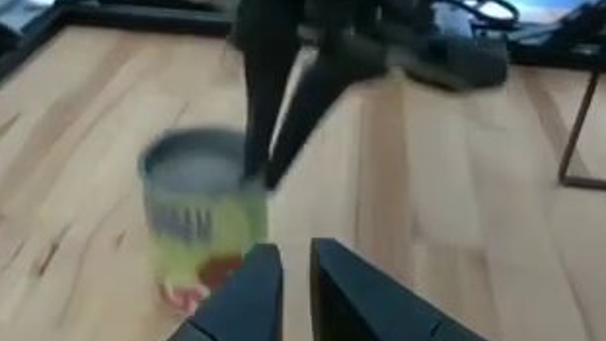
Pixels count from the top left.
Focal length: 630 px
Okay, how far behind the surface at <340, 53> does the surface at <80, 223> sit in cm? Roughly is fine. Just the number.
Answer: 10
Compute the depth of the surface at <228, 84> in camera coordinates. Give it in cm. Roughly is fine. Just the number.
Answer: 57
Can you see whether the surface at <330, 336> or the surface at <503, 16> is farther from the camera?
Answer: surface at <503, 16>
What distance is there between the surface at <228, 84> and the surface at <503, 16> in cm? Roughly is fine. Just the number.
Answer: 32
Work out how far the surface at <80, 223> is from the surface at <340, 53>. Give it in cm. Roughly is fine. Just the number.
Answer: 21
